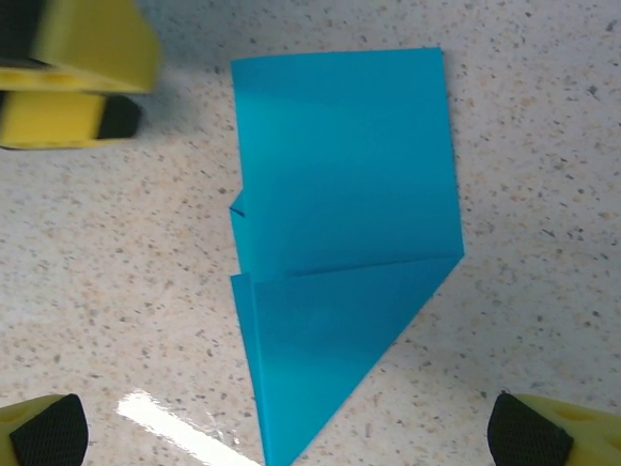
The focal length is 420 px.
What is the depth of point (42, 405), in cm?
8.4
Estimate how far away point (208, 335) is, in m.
0.22
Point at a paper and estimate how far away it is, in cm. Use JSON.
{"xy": [346, 208], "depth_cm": 19.8}
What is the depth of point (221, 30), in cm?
24.8
